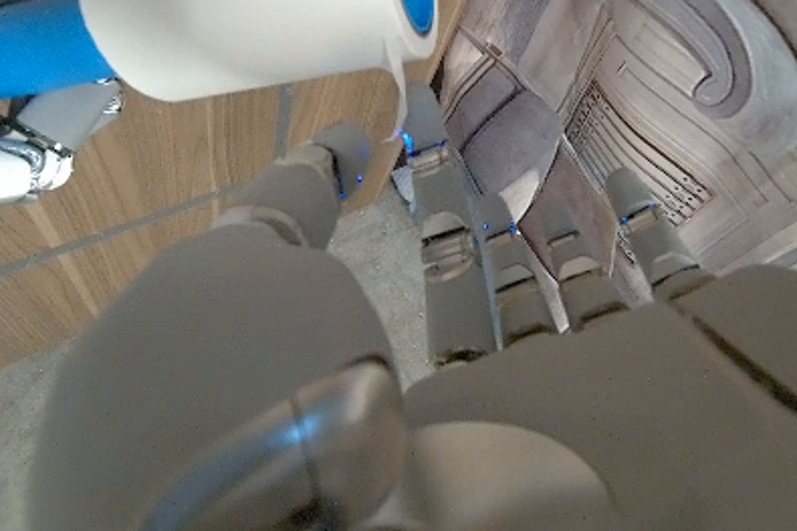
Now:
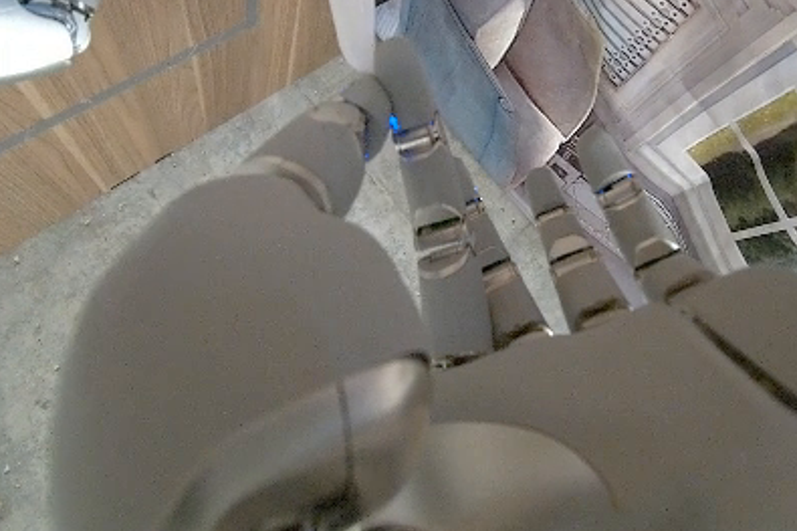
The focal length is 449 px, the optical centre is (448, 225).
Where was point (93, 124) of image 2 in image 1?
[101, 255]
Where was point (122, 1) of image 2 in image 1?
[150, 147]
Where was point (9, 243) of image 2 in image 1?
out of view
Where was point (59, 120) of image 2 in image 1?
[66, 249]
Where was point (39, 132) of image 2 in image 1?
[43, 259]
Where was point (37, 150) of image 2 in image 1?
[37, 276]
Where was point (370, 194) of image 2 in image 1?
hidden
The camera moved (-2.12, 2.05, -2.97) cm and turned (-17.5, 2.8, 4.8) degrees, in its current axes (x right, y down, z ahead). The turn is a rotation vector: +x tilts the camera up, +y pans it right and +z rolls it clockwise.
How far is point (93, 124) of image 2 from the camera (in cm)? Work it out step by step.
In image 1: (101, 255)
Lens distortion: small, but non-square pixels can throw off triangulation
Estimated depth ≈ 55.2 cm
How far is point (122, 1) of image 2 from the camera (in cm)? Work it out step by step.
In image 1: (150, 147)
Lens distortion: small, but non-square pixels can throw off triangulation
Estimated depth ≈ 44.4 cm
